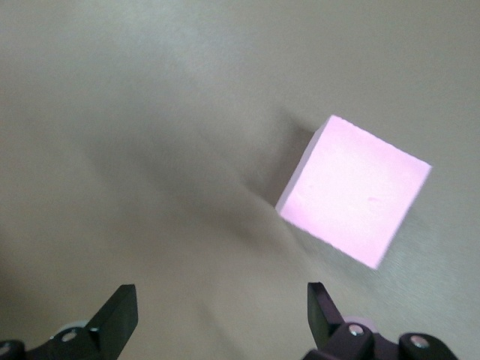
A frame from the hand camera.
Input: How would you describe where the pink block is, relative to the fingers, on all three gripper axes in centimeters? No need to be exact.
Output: right 7, up 6, back 0
